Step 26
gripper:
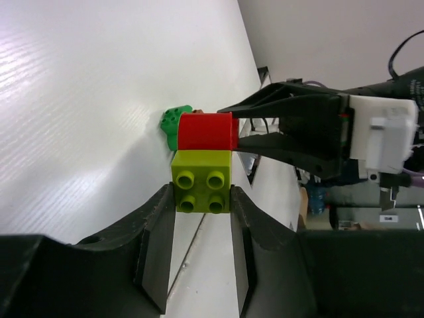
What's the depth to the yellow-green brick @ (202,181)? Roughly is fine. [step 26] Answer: approximately 14 centimetres
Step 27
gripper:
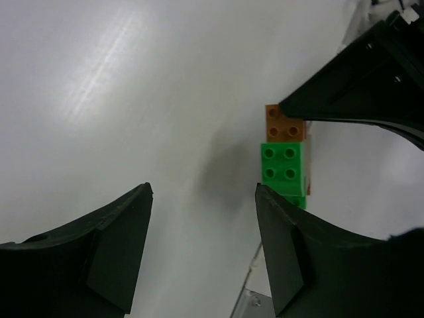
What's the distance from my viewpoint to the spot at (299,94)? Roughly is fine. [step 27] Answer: approximately 20 centimetres
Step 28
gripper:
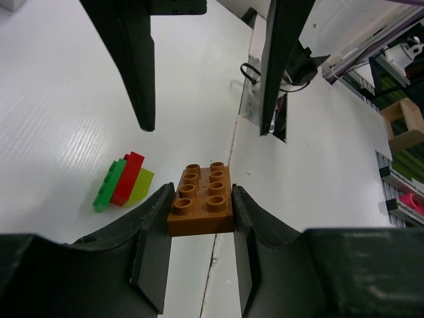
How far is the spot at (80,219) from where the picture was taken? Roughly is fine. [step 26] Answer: approximately 26 centimetres
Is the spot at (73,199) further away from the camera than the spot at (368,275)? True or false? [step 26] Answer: true
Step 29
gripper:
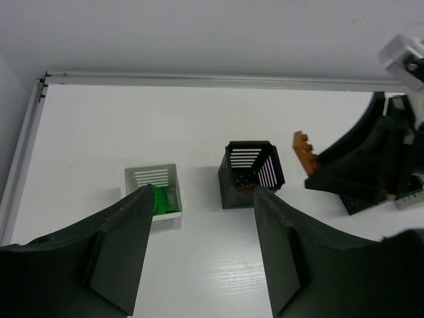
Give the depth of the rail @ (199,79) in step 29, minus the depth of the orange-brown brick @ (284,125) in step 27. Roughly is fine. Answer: 41 centimetres
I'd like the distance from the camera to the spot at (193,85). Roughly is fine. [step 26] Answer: approximately 46 centimetres
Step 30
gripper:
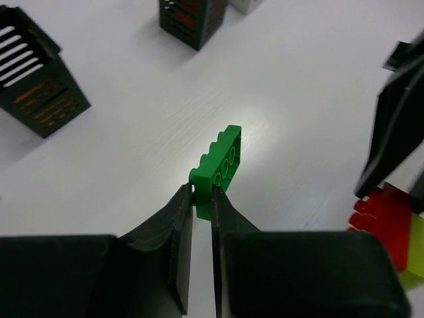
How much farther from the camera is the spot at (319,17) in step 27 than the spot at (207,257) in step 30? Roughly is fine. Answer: 8 centimetres
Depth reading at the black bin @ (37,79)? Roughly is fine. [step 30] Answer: approximately 25 centimetres
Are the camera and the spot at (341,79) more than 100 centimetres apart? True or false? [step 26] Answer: false
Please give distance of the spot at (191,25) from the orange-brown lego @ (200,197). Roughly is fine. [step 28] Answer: approximately 53 centimetres
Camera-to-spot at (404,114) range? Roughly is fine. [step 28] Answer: approximately 240 centimetres
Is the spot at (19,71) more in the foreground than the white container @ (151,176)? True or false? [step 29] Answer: false
